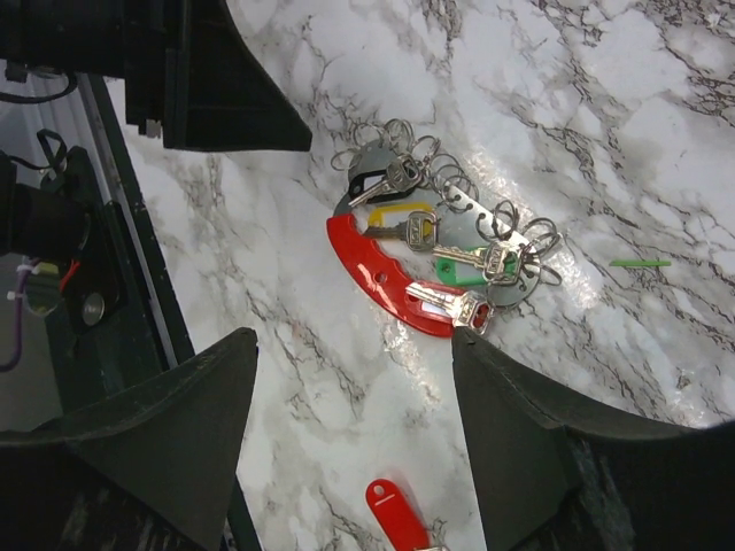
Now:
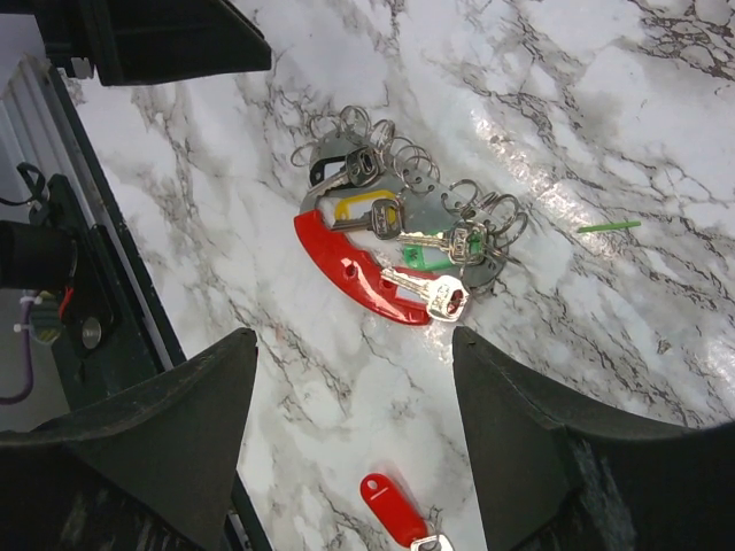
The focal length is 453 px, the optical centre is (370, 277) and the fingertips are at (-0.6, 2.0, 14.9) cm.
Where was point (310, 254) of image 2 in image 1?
[339, 256]
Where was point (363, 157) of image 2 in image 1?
[405, 167]
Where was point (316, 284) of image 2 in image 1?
[341, 286]
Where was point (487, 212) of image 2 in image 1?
[523, 236]
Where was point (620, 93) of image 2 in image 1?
[662, 141]
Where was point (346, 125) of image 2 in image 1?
[390, 136]
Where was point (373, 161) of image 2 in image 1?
[415, 171]
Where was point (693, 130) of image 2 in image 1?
[727, 183]
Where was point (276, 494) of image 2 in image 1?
[272, 492]
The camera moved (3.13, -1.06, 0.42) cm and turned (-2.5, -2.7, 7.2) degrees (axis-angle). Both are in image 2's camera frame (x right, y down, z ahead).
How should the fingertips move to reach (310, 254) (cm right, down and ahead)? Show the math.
Match in image 1: (339, 256)
Lens distortion: small
With the camera's turn undone = (339, 256) rotated by (2.5, 2.7, -7.2) degrees = (357, 239)
Parallax in x = 357 - 310 = 47 px
Pixels from centre = 357 - 370 = -13 px
Depth = (focal length * move right - pixels from centre * move ahead) / parallax = (453 * 3.13 - (-13) * 0.42) / 47 = (1417.89 - (-5.46)) / 47 = 1423.35 / 47 = 30.3 cm
Right of the camera = (x - centre x) * depth / focal length = (310 - 370) * 30.3 / 453 = -4.0 cm
Down from the camera = (y - centre y) * depth / focal length = (254 - 277) * 30.3 / 453 = -1.5 cm
From the fingertips = (right, down, depth) - fingertips = (-4.0, -1.5, 30.3) - (-0.6, 2.0, 14.9) = (-3.4, -3.5, 15.4) cm
If I closed now, would that point be between the fingertips? no
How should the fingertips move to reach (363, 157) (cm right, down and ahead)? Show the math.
Match in image 1: (405, 167)
Lens distortion: small
With the camera's turn undone = (405, 167) rotated by (2.5, 2.7, -7.2) degrees = (411, 140)
Parallax in x = 411 - 363 = 48 px
Pixels from centre = 411 - 370 = 41 px
Depth = (focal length * move right - pixels from centre * move ahead) / parallax = (453 * 3.13 - 41 * 0.42) / 48 = (1417.89 - 17.22) / 48 = 1400.67 / 48 = 29.2 cm
Right of the camera = (x - centre x) * depth / focal length = (363 - 370) * 29.2 / 453 = -0.5 cm
Down from the camera = (y - centre y) * depth / focal length = (157 - 277) * 29.2 / 453 = -7.7 cm
From the fingertips = (right, down, depth) - fingertips = (-0.5, -7.7, 29.2) - (-0.6, 2.0, 14.9) = (0.1, -9.7, 14.3) cm
If I closed now, would that point be between the fingertips? no
